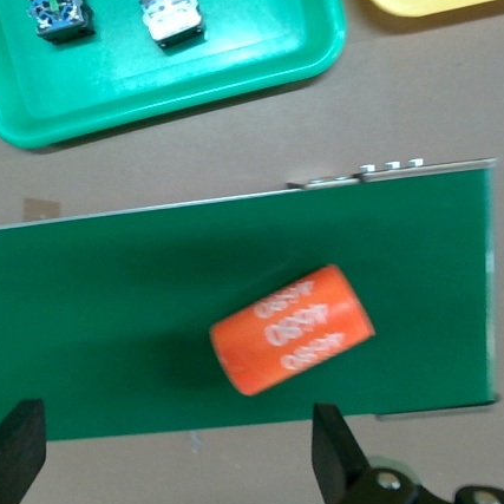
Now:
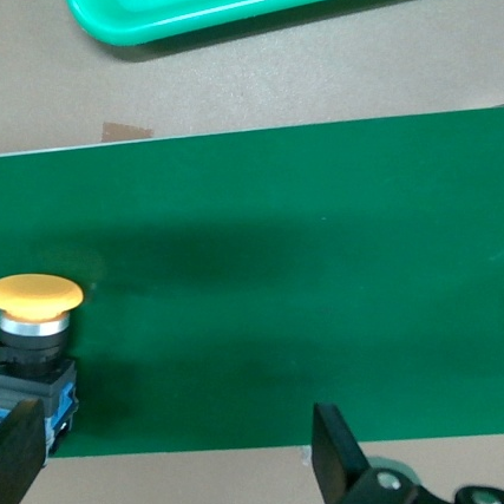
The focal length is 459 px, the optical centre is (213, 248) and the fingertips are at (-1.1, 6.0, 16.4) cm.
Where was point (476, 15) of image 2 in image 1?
[295, 111]
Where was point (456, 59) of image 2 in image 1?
[281, 143]
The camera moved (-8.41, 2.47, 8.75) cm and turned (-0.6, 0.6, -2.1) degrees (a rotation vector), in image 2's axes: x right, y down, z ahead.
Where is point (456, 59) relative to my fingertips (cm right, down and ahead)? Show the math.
In image 1: (281, 143)
Lens distortion: small
Without the rotation = (281, 143) rotated by (0.6, -0.6, 2.1) degrees = (280, 141)
Disparity in x = 280 - 456 = -176 px
Pixels from centre = 280 - 213 = 67 px
Depth = (focal length * move right - pixels from centre * move ahead) / disparity = (459 * (-8.41) - 67 * 8.75) / (-176) = (-3860.19 - 586.25) / (-176) = -4446.44 / (-176) = 25.3 cm
Right of the camera: about 13.6 cm
Down from the camera: about -10.6 cm
Offset = (right, down, depth) - fingertips = (13.6, -10.6, 25.3) - (-1.1, 6.0, 16.4) = (14.7, -16.6, 8.9) cm
Between the fingers? no
